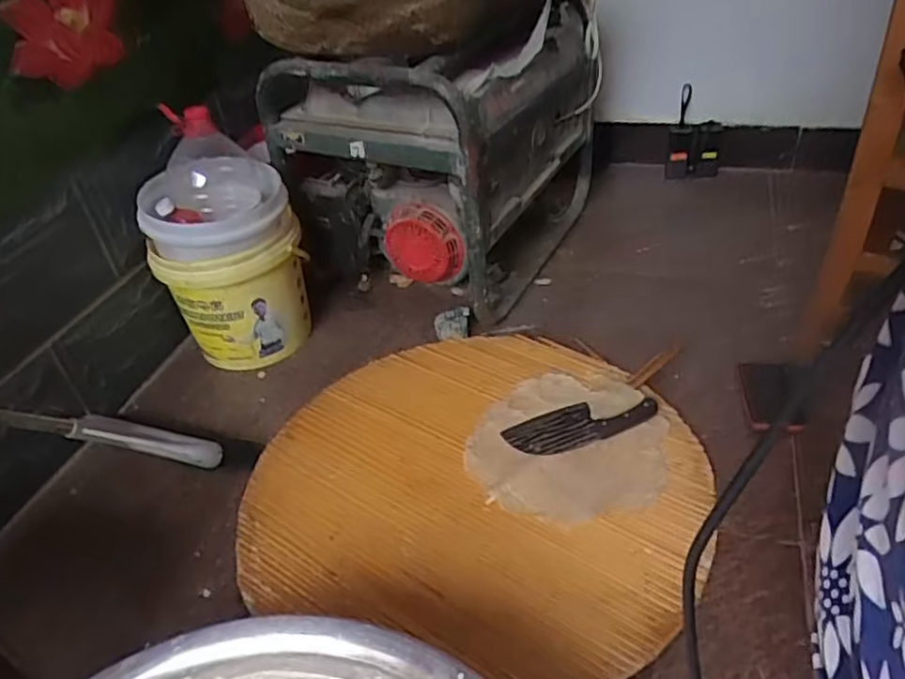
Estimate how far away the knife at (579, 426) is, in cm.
106.9
